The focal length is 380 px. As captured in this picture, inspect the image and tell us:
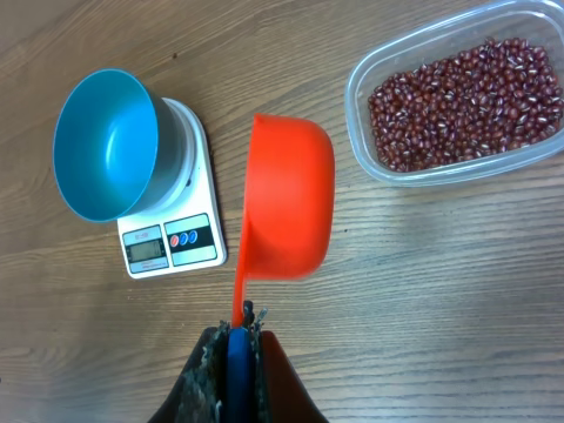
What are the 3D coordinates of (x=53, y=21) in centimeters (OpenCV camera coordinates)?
(-38.2, -31.8, 60.2)

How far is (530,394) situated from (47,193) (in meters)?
0.67

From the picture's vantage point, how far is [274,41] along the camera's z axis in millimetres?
433

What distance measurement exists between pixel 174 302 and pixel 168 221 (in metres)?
0.11

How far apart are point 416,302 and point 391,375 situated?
7.4 centimetres

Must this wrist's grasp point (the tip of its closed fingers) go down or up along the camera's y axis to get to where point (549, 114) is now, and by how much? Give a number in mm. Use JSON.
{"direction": "up", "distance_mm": 105}

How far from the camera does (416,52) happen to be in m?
0.32

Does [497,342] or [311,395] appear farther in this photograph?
[311,395]

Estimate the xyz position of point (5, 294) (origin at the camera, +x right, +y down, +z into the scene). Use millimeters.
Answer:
(-492, 148, 636)

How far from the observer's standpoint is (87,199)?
43.8 cm

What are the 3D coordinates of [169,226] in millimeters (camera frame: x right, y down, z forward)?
(-138, 18, 460)

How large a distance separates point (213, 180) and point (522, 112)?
0.31 meters

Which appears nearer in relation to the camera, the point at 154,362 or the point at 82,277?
the point at 154,362

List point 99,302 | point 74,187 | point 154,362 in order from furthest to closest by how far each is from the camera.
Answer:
point 99,302, point 154,362, point 74,187

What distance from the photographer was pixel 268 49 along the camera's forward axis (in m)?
0.44

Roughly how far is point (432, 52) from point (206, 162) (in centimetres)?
25.6

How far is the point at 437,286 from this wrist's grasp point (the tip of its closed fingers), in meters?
0.30

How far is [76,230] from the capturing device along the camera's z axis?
1.841ft

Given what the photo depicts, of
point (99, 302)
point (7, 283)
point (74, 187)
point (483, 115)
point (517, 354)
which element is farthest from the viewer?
point (7, 283)

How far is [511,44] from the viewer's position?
30.8 centimetres

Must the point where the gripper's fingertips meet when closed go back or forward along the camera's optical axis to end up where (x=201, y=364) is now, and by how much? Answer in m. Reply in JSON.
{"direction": "back", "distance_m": 0.026}

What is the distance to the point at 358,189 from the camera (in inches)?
15.32

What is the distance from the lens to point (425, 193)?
1.196 ft

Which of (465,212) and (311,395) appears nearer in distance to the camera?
(465,212)

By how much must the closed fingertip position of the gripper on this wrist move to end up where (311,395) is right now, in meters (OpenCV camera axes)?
(0.039, 0.158, 0.308)

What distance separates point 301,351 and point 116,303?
0.28 m

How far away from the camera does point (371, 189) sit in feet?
1.26
